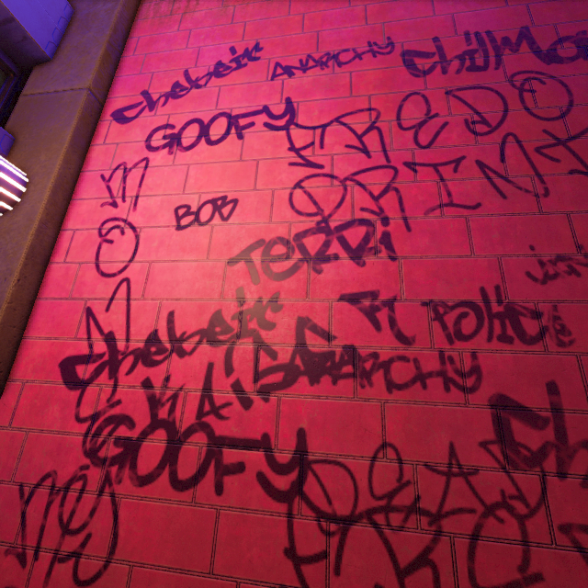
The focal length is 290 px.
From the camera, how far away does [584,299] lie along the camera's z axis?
9.30ft

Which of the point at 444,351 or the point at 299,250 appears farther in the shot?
the point at 299,250

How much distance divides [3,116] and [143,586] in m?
6.61

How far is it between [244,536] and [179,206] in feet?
12.2

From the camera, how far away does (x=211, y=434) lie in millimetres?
2916

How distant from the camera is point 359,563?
2422 mm

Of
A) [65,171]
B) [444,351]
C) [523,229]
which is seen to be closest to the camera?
[444,351]

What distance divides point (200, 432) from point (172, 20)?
692cm

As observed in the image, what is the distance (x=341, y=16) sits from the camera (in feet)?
15.5

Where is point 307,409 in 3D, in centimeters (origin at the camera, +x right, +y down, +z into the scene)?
(13, 112, 287)

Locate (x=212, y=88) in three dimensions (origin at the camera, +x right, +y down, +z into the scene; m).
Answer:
(-1.27, -3.21, 4.59)

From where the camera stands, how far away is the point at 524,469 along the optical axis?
247cm

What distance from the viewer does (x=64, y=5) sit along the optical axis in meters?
5.16

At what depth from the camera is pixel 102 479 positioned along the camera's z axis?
2.92 meters

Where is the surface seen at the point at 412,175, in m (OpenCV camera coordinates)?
(1.44, -1.43, 3.56)

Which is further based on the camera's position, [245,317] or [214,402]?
[245,317]

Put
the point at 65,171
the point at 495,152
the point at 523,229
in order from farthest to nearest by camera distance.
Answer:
1. the point at 65,171
2. the point at 495,152
3. the point at 523,229

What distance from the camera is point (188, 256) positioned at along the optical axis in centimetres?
364

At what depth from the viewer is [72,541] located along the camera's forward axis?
2.78 m

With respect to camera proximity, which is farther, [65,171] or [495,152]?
[65,171]

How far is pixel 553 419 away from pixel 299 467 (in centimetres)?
227

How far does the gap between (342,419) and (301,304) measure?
1.22 m

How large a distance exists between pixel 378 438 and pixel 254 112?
14.8 ft
